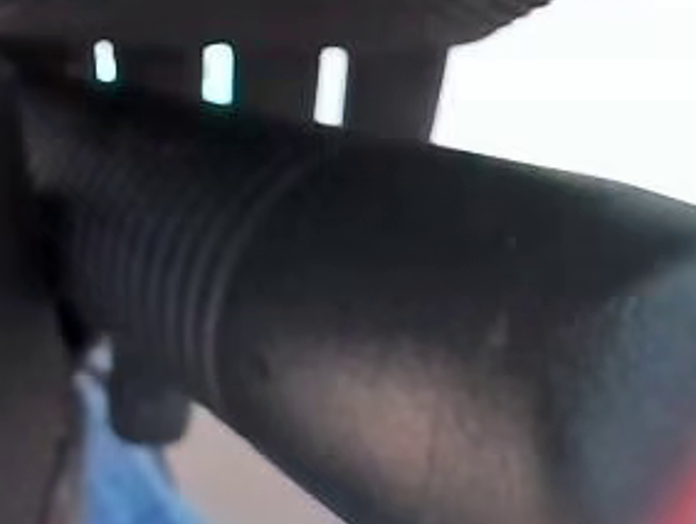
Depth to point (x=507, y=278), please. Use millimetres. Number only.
61
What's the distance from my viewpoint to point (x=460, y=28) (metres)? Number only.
0.077
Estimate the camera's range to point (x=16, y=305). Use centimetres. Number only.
7.2
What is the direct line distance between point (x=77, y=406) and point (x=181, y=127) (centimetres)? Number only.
3.6
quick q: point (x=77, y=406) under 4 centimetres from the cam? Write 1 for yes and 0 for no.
0
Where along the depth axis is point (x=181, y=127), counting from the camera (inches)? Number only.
3.1
